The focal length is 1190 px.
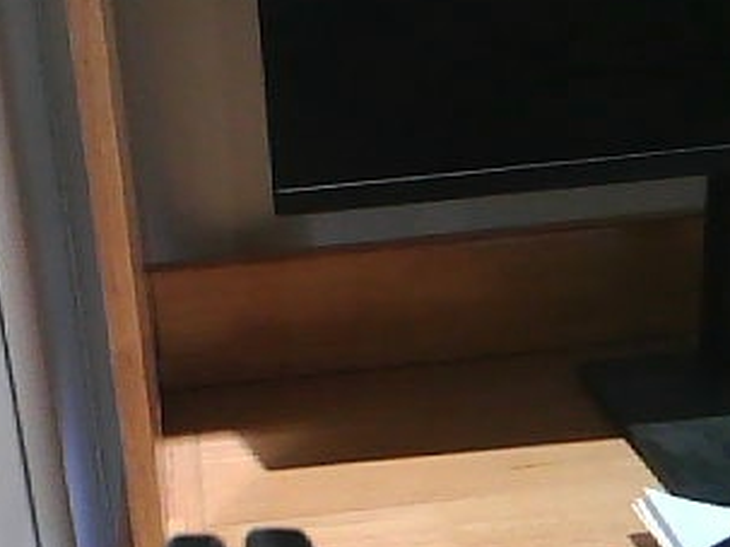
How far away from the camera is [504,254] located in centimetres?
74.9

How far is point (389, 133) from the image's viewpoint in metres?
0.550

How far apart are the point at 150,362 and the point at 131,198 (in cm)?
9.2

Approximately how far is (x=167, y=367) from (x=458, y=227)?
8.05 inches

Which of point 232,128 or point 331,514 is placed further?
point 232,128

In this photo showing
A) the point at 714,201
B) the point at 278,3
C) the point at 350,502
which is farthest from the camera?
the point at 714,201

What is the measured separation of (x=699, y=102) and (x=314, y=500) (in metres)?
0.266

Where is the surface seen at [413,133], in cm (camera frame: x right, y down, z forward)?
(2.2, -6.4, 55.1)

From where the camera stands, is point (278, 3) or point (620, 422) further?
point (620, 422)

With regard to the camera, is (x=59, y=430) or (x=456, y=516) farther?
(x=59, y=430)

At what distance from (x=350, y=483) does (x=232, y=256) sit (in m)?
0.185

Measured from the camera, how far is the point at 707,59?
56.3 cm

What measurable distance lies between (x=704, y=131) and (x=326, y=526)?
257 mm

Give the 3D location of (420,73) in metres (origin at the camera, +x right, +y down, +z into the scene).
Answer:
(0.025, -0.090, 0.545)

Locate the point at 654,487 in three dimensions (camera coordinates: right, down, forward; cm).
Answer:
(14.2, 10.7, 60.4)

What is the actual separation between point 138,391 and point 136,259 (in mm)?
60

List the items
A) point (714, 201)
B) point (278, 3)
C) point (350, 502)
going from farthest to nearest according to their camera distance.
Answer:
point (714, 201) > point (350, 502) > point (278, 3)

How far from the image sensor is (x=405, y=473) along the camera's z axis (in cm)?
62.9

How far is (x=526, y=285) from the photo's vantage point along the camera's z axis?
75.8cm

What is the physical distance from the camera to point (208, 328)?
2.411 feet

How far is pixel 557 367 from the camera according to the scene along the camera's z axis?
0.747 metres

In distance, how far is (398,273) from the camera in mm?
742

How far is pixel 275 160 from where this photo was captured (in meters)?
0.545
